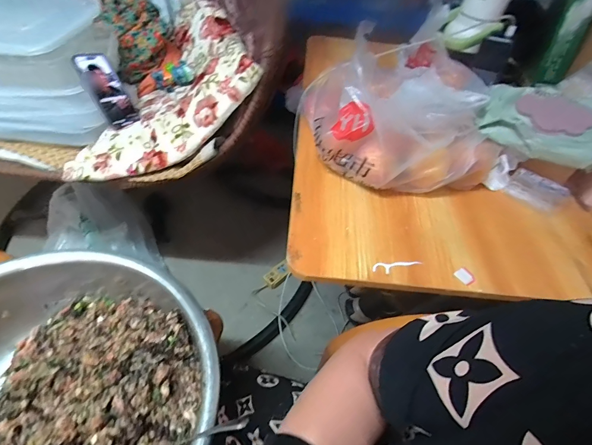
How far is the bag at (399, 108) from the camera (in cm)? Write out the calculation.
Edge pixels: (298, 105), (485, 105)
Physical size ≈ 34.1 cm
Size in pixels = 485 − 298 = 187 px
Focal length ≈ 330 px
Depth = focal length × physical size ÷ size in pixels = 330 × 34.1 ÷ 187 = 60.2 cm
